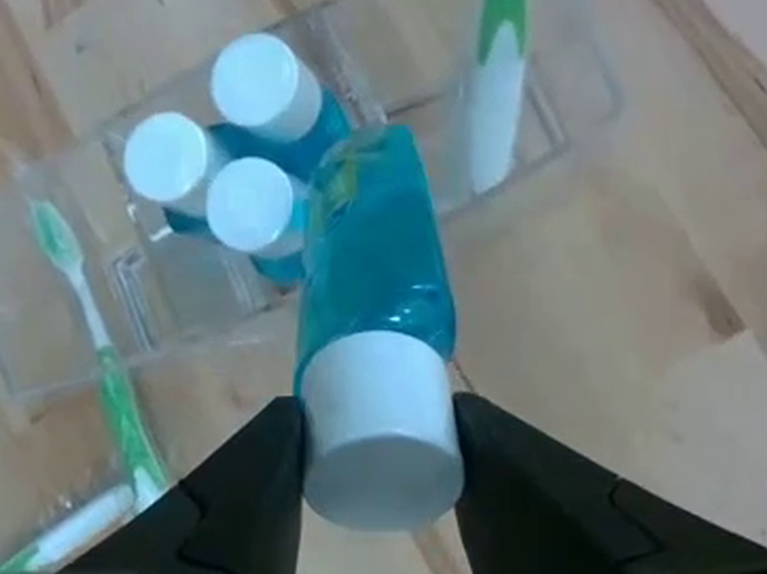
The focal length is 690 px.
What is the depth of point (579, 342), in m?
0.232
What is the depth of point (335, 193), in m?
0.137
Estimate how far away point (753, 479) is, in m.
0.218
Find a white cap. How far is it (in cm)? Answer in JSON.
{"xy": [384, 458], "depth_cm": 8.9}
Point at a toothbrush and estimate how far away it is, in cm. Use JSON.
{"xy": [503, 30], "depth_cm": 16.8}
